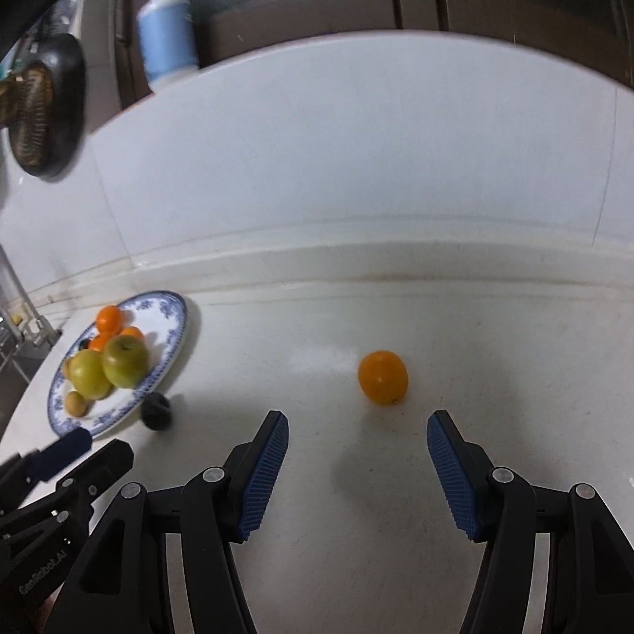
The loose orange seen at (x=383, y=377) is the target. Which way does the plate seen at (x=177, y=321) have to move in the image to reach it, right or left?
right

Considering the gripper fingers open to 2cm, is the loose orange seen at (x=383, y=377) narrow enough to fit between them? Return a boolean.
False

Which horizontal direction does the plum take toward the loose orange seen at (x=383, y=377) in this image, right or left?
right

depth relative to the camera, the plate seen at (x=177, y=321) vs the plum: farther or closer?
farther

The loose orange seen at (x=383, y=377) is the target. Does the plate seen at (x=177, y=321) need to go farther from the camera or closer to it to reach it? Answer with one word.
closer

